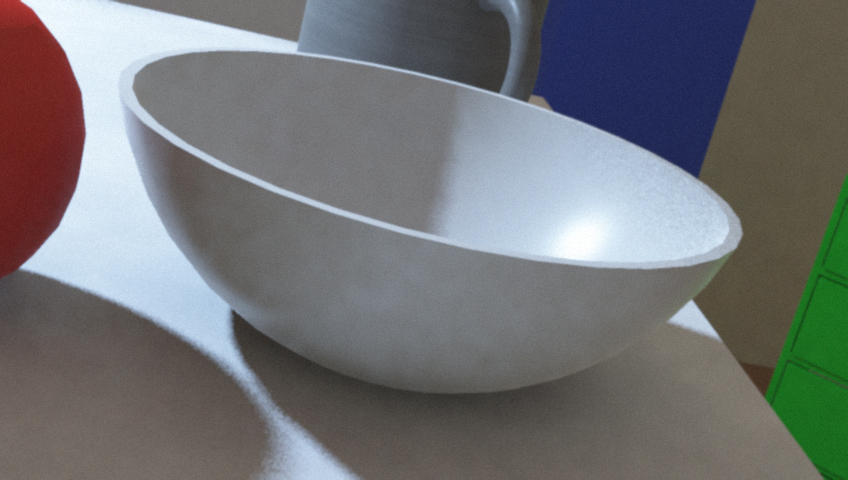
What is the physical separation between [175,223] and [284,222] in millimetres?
35

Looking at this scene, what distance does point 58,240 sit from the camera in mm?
306

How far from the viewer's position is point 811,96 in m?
2.807

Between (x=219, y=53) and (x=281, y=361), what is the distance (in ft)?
0.297

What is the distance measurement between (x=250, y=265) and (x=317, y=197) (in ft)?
0.326

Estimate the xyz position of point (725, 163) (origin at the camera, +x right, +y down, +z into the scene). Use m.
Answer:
(0.677, -0.172, 2.841)

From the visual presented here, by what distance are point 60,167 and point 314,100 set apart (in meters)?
0.110

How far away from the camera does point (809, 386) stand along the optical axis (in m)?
1.848

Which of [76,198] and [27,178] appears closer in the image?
[27,178]

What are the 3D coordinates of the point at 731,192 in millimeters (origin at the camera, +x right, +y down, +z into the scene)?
(697, -108, 2867)

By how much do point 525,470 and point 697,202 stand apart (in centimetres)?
8.9

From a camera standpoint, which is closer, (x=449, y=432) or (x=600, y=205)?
(x=449, y=432)

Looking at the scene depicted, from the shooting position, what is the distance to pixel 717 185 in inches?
112.49

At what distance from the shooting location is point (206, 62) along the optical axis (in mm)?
317

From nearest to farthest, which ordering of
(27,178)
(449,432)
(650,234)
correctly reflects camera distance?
(27,178)
(449,432)
(650,234)

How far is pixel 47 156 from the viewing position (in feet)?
0.784

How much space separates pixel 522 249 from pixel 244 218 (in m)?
0.120

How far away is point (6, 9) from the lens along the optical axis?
9.46 inches

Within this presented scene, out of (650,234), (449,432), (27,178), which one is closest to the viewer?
(27,178)

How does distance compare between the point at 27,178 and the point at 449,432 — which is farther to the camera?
the point at 449,432

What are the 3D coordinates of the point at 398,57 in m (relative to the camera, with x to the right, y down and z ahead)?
(-0.009, -0.063, 0.438)

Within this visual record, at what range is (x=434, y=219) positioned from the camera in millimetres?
346

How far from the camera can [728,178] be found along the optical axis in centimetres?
285.4
